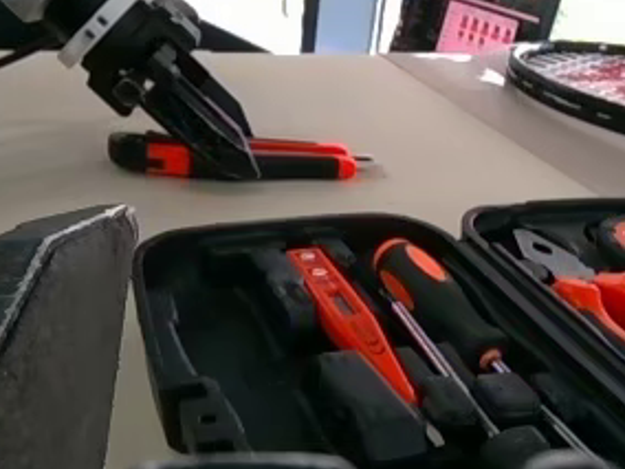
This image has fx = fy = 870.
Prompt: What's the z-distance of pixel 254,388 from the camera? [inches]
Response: The depth is 11.7 in.

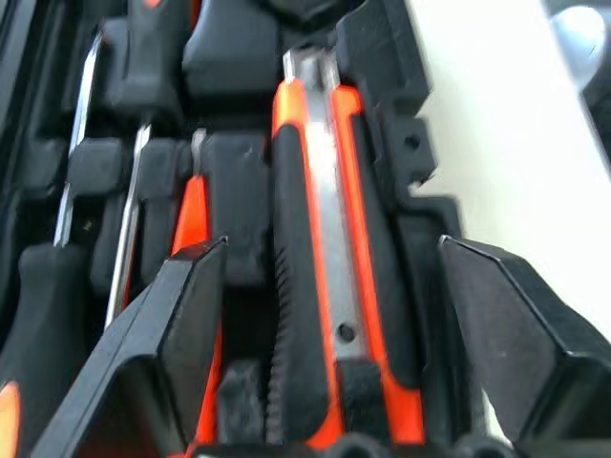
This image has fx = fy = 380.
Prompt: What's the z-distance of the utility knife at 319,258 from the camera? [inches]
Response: The depth is 4.3 in.

